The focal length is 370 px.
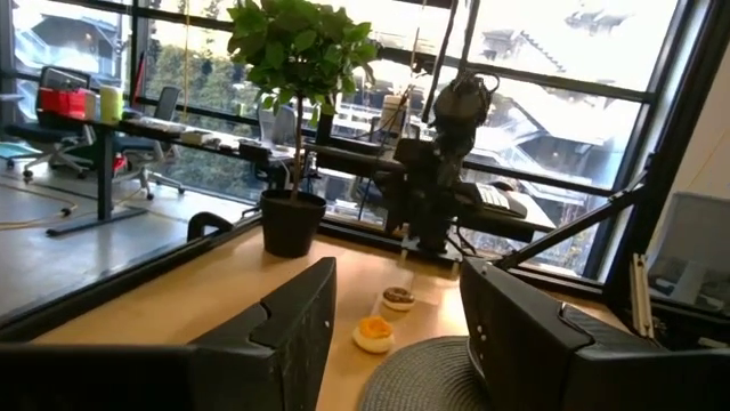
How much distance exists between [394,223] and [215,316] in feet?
0.94

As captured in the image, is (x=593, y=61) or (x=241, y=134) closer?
(x=593, y=61)

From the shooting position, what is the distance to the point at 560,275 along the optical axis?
2.596 feet

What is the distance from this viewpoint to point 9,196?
3180 millimetres

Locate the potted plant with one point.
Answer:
(298, 69)

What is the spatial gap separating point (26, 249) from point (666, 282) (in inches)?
146.93

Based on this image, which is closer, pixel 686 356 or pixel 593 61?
pixel 686 356

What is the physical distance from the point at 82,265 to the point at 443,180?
264.2 cm

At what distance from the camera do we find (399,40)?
121.3 cm

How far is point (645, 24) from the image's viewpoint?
2.90 meters

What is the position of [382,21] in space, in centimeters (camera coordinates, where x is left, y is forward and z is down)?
(-4.7, 123.9, -63.4)

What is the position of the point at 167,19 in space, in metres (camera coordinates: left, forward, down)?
(1.944, 3.527, -1.825)

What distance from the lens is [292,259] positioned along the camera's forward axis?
65.8 cm

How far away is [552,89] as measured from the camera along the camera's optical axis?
3124mm

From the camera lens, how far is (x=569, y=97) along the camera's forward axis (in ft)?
10.19

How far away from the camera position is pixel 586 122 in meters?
3.12

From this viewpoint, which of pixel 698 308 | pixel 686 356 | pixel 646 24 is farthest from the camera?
pixel 646 24

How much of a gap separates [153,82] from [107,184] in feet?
4.07
